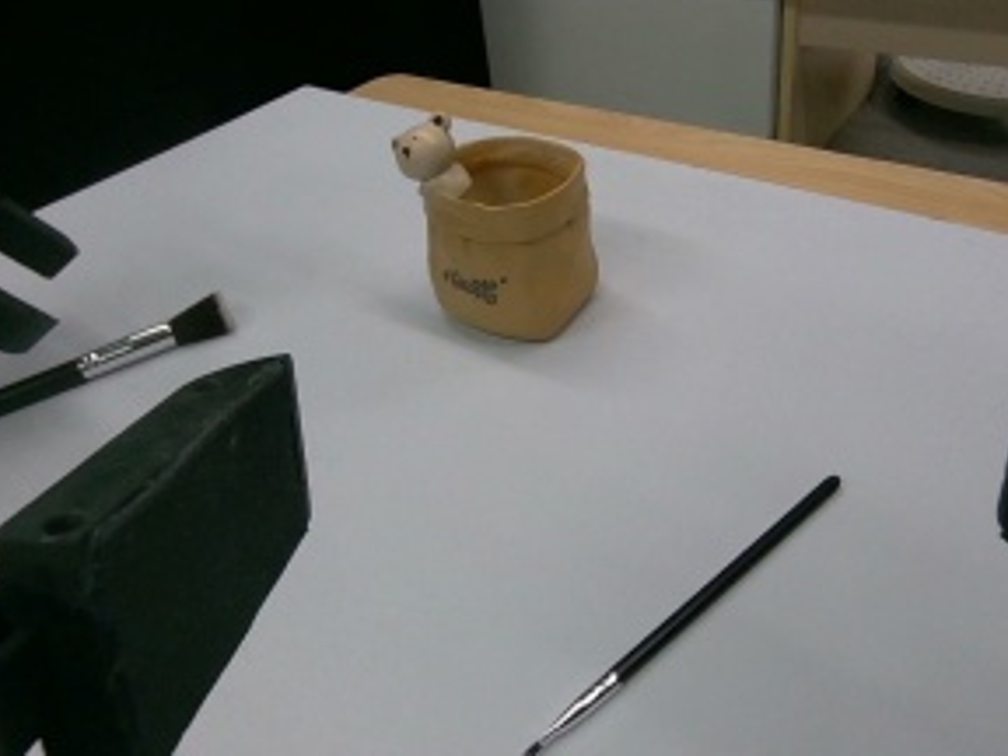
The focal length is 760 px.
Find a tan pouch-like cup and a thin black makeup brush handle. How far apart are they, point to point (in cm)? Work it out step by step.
Tan pouch-like cup: pixel (516, 267), depth ≈ 34.5 cm
Thin black makeup brush handle: pixel (61, 379), depth ≈ 37.6 cm
Offset across the image ≈ 23.6 cm
Depth offset = 37.6 − 34.5 = 3.1 cm
Total distance = √(offset across the image² + depth offset²) = √(23.6² + 3.1²) = 23.8 cm
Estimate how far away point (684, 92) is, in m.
1.65
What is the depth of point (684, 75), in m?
1.62
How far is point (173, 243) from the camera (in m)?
0.49
